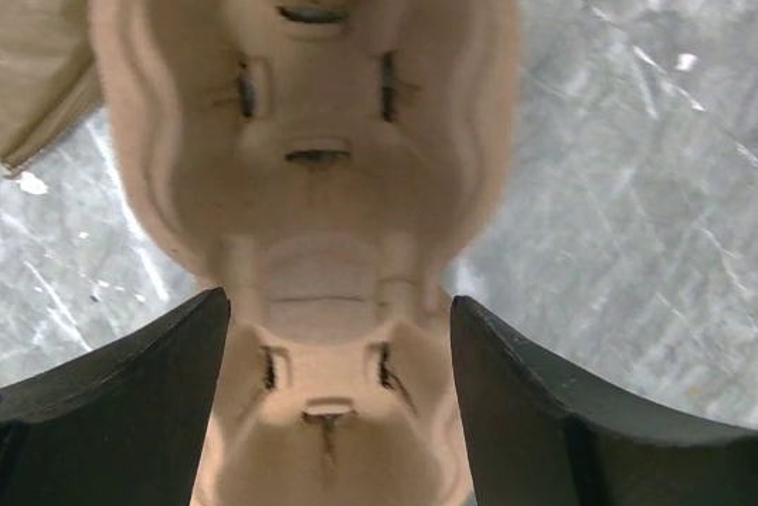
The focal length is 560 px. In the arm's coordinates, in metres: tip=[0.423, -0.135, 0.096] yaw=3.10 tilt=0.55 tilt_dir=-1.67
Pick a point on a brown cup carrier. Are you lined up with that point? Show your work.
Brown cup carrier: pixel (309, 53)
Where the gripper would land: (338, 282)
Error right in the image: about -0.010 m
Error up in the image: about 0.064 m
Image right, in the arm's axes = (cos(yaw), sin(yaw)) = (cos(3.10), sin(3.10)) = (-0.999, 0.042)
Image up, in the arm's axes = (-sin(yaw), cos(yaw)) = (-0.042, -0.999)
Move = error right * image right + error up * image up = -0.010 * (-0.999, 0.042) + 0.064 * (-0.042, -0.999) = (0.007, -0.064) m
Goal = tip + move = (0.423, -0.135) + (0.007, -0.064) = (0.430, -0.199) m
Length of the move = sqrt(0.007^2 + (-0.064)^2) = 0.064 m
Lined up (within 0.02 m)? 0.064 >= 0.02, so no
